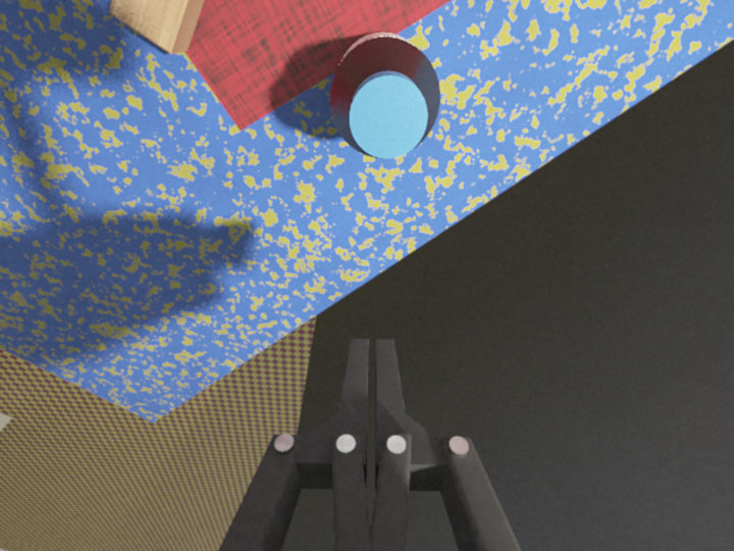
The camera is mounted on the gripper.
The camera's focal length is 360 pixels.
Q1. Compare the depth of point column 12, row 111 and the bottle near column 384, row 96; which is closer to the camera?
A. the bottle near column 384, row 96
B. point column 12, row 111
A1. A.

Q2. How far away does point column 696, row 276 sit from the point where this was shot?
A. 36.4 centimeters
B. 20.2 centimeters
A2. A.

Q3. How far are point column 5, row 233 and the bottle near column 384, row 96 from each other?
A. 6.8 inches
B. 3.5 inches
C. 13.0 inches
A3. C.

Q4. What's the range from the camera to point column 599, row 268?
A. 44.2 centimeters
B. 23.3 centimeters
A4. A.

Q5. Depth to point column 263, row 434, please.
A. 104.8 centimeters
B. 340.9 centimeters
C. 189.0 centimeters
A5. C.

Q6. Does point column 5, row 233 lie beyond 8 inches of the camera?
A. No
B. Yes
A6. B.

